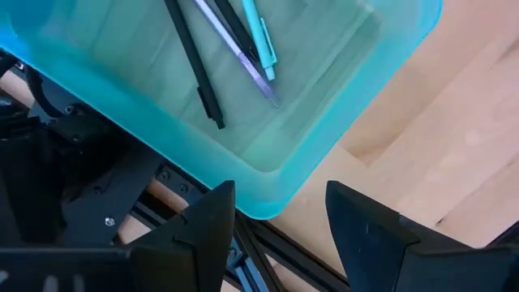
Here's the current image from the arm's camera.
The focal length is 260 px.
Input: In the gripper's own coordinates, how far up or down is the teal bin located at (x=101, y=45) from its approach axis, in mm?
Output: 63 millimetres up.
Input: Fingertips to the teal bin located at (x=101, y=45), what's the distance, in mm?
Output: Approx. 234 millimetres.
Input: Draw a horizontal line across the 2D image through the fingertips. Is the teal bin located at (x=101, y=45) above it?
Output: Yes.
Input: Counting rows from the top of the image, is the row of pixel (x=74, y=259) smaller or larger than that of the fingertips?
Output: Larger.
